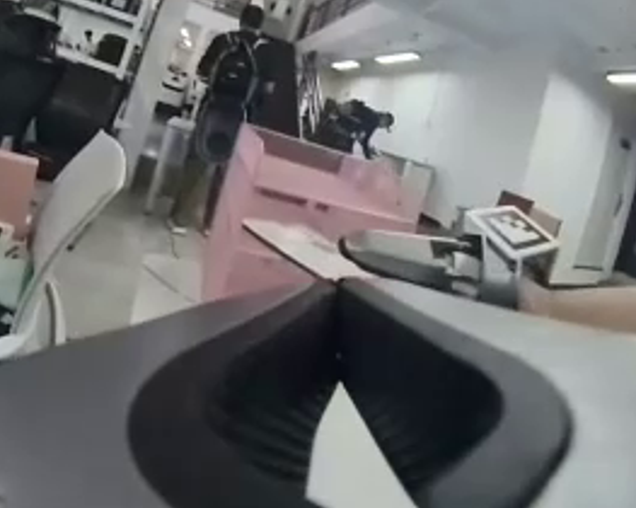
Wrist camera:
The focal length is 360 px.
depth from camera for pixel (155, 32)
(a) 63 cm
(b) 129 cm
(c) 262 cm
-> (c) 262 cm
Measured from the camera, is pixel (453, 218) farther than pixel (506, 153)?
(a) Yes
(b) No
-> (a) Yes
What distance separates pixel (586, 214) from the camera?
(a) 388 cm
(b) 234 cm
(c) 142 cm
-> (a) 388 cm
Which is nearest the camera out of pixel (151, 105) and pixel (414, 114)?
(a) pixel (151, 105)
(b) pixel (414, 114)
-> (a) pixel (151, 105)
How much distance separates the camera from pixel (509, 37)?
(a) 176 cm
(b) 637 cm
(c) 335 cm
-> (c) 335 cm
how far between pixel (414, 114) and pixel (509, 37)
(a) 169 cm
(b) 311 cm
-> (a) 169 cm
